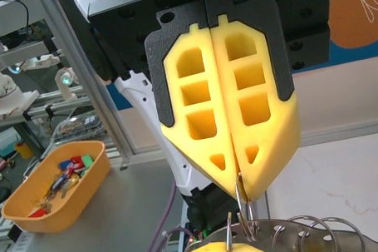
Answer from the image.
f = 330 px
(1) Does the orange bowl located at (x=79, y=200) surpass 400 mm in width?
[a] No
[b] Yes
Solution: a
